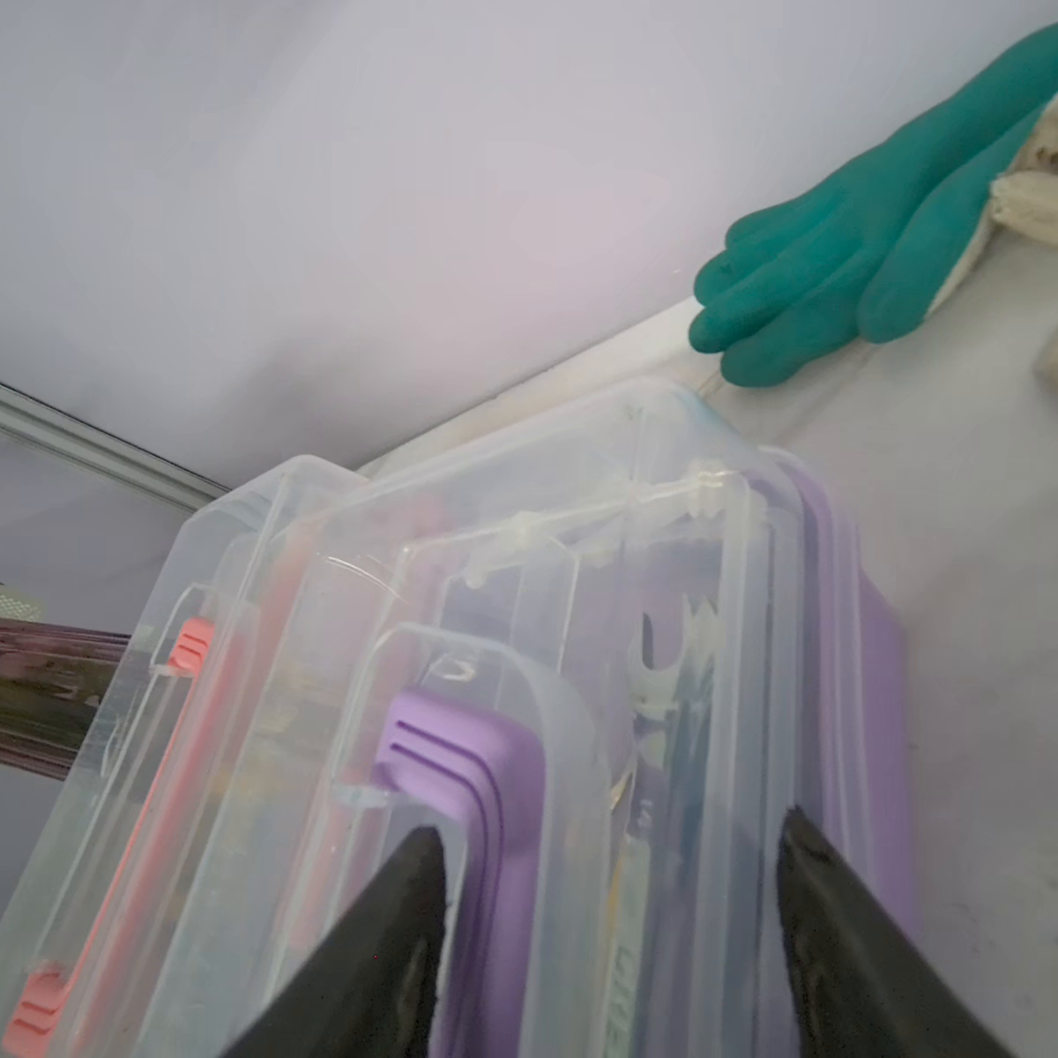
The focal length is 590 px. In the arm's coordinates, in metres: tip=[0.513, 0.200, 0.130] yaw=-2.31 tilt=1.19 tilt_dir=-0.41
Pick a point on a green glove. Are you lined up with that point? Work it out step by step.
Green glove: pixel (834, 266)
Going straight down, the gripper lands at: (651, 866)
Gap right in the image: about 0.049 m
Gap up in the image: about 0.209 m
Image right, in the arm's axes = (cos(yaw), sin(yaw)) = (cos(-2.31), sin(-2.31)) = (-0.674, -0.739)
Image up, in the arm's axes = (-sin(yaw), cos(yaw)) = (0.739, -0.674)
Move = gap right * image right + gap up * image up = 0.049 * (-0.674, -0.739) + 0.209 * (0.739, -0.674) = (0.121, -0.177) m
Target = tip + move = (0.513, 0.200) + (0.121, -0.177) = (0.634, 0.023) m
Distance to move = sqrt(0.121^2 + (-0.177)^2) = 0.214 m
Lined up (within 0.02 m)? 0.214 >= 0.02, so no
